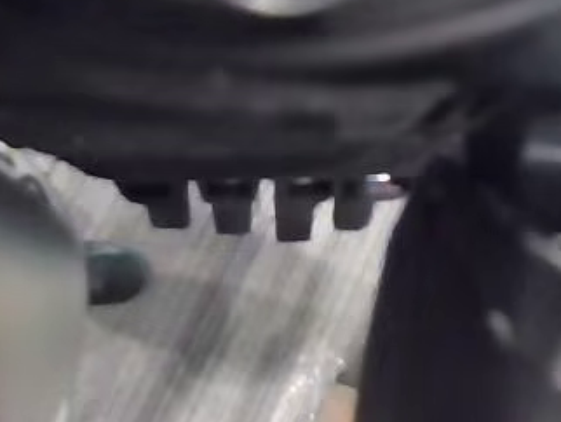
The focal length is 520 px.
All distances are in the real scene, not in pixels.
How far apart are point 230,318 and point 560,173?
56.8 cm

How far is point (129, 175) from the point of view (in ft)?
0.250

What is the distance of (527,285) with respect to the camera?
1.97 inches

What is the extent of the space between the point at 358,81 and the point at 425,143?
0.048 ft

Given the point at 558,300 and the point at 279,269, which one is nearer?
the point at 558,300

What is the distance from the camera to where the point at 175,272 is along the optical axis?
60.8cm

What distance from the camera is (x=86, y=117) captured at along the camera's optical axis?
2.36 inches

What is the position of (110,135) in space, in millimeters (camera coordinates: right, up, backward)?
(-21, 9, -64)

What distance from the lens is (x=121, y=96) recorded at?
0.056m

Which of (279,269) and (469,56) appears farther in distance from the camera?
(279,269)

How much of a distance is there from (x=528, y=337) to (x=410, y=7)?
1.25 inches

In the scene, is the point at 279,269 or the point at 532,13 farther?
the point at 279,269

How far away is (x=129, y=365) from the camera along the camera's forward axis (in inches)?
23.34

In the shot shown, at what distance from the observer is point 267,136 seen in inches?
2.45

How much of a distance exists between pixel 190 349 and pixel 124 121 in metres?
0.568

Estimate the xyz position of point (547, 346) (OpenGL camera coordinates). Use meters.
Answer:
(0.025, -0.013, -0.049)

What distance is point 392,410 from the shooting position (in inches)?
2.43

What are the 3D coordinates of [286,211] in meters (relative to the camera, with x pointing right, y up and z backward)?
(0.001, 0.000, -0.124)

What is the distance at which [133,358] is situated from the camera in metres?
0.594
